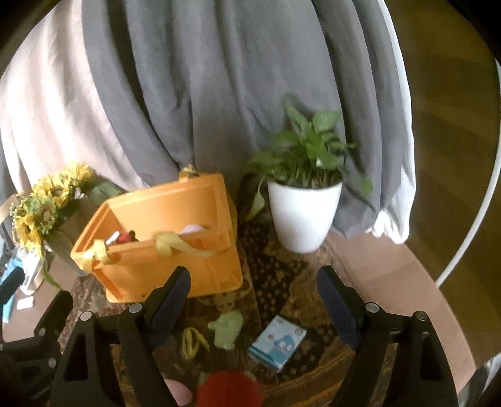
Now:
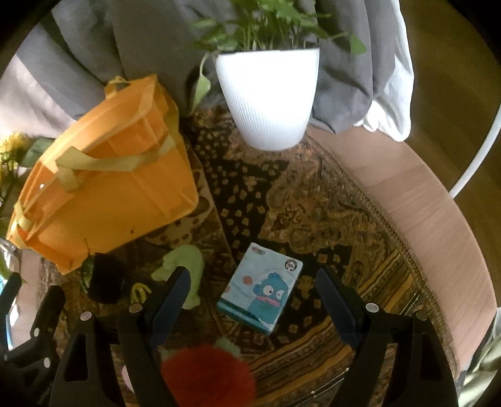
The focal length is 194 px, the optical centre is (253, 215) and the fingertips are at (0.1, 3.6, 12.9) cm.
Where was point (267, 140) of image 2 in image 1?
[296, 244]
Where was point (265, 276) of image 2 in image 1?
[281, 336]
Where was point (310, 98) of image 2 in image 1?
[330, 218]
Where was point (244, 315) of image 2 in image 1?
[265, 356]
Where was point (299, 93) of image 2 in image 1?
[322, 215]
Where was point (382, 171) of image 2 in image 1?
[380, 269]
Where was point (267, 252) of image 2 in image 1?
[285, 322]
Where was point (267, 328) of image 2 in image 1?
[278, 367]
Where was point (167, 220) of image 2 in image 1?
[217, 290]
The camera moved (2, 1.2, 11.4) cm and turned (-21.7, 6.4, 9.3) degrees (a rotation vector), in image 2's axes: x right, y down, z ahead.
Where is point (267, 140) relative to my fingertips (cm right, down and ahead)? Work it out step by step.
Match in image 1: (296, 244)
Lens distortion: too large to triangulate
Depth by eye ≈ 26.6 cm
Right of the camera ≈ 2.0 cm
Down from the camera ≈ -10.9 cm
From the fingertips = (right, down, depth) − fingertips = (2.0, -10.9, 26.6) − (0.1, 3.6, 12.9) = (1.9, -14.5, 13.7) cm
Would closing now pinch that exact spot? no
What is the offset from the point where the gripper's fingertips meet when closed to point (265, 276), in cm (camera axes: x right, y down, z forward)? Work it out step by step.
Match in image 1: (281, 336)
Lens distortion: too large to triangulate
Depth by eye ≈ 16.0 cm
Right of the camera ≈ 1.0 cm
Down from the camera ≈ 5.2 cm
From the fingertips = (right, down, depth) − fingertips = (1.0, 5.2, 16.0) − (0.1, 3.6, 12.9) = (0.9, 1.6, 3.1) cm
Would closing now pinch that exact spot? no
